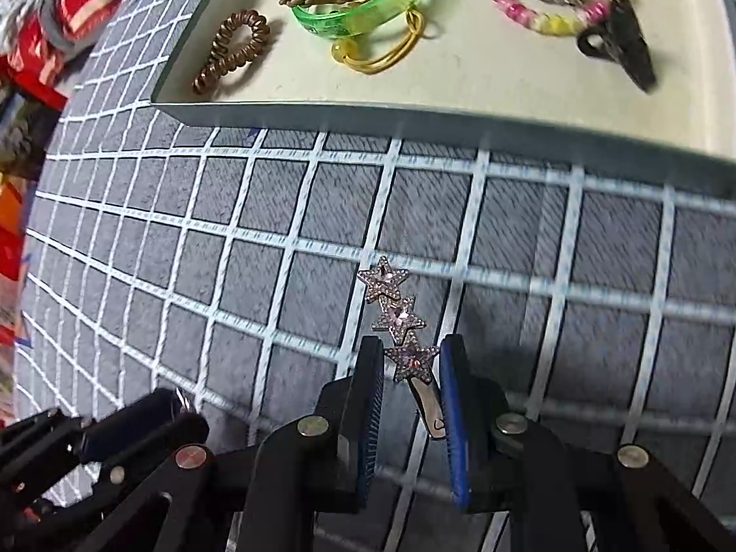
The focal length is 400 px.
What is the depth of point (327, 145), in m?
0.180
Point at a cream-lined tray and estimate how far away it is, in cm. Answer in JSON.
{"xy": [482, 81], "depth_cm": 15.9}
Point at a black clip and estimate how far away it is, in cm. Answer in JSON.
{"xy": [620, 34], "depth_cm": 12.4}
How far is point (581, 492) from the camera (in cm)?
6.3
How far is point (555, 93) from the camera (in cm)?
14.9
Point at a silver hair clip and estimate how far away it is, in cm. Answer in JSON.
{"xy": [398, 320], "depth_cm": 12.9}
